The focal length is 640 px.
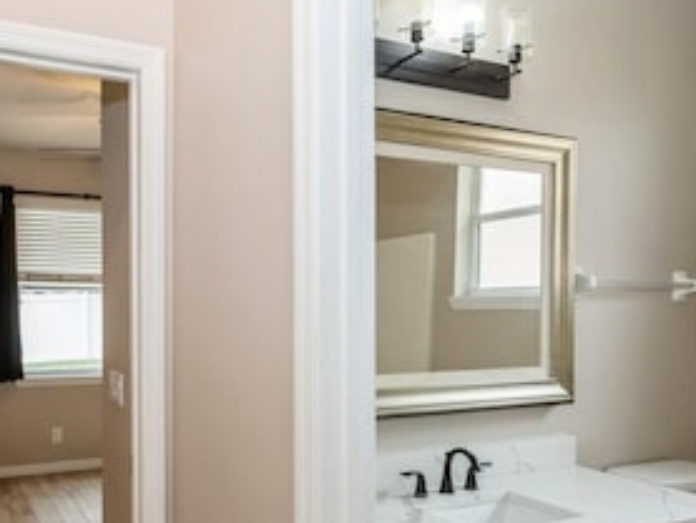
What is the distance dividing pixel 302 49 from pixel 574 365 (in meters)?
1.79

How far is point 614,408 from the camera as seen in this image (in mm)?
2704

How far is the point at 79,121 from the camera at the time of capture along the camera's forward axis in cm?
426

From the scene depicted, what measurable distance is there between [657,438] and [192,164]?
7.28 ft

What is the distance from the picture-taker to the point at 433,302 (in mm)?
2200

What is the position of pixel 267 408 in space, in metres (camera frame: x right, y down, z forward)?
(-0.18, 0.31, 1.29)

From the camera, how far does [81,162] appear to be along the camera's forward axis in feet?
17.1

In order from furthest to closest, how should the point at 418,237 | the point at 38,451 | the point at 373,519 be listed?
the point at 38,451 > the point at 418,237 > the point at 373,519

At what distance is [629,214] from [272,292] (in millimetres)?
1959

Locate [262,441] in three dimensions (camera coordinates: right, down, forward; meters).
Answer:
(-0.19, 0.38, 1.31)

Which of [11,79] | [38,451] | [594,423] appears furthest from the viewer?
[38,451]

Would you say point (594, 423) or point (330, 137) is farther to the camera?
point (594, 423)

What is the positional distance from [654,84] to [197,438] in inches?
92.5

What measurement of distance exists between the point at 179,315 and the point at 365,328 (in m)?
0.72

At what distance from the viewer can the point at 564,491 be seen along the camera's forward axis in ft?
7.09

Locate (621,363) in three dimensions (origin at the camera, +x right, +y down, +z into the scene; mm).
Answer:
(1018, 414, 2755)

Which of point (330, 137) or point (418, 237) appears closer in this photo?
point (330, 137)

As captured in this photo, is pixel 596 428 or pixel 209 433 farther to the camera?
pixel 596 428

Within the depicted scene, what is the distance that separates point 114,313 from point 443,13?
152 cm

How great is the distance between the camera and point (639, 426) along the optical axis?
278 cm

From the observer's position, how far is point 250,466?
1349mm

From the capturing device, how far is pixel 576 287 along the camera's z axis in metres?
2.60

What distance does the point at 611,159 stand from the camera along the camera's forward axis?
2.76m
